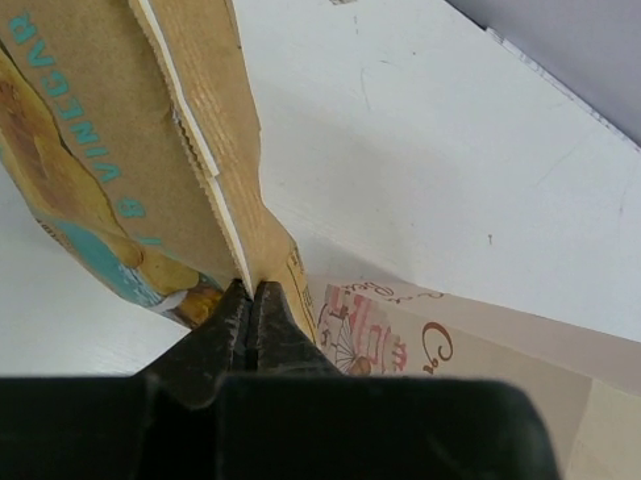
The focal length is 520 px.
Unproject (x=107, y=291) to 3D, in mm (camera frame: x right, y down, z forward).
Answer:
(-161, 39, 377)

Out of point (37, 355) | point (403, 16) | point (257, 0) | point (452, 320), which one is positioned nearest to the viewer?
point (452, 320)

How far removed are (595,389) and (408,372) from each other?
4.17 inches

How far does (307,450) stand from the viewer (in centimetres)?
3.2

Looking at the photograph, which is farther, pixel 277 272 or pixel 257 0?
pixel 257 0

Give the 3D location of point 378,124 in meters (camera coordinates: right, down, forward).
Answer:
(0.050, -0.102, 0.460)

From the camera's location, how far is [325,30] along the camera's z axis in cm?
43.6

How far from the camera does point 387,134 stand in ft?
1.524

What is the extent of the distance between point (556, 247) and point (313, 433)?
0.569 meters

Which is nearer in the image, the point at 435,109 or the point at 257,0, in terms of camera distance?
the point at 257,0

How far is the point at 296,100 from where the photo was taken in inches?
16.89

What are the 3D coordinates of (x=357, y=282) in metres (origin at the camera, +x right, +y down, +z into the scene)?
(0.030, 0.036, 0.442)

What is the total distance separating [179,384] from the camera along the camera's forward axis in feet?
0.244

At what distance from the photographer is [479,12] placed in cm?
49.8

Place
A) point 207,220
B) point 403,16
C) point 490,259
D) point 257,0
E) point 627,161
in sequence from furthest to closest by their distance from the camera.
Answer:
point 627,161 > point 490,259 > point 403,16 > point 257,0 > point 207,220

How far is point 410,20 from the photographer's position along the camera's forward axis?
0.466m

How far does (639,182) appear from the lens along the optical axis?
589 millimetres

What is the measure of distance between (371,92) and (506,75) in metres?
0.148

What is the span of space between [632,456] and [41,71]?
337mm

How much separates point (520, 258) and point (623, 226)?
142 mm

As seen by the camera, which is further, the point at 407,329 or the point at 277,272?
the point at 407,329

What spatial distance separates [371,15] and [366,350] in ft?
0.956

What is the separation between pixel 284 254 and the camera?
0.157 m
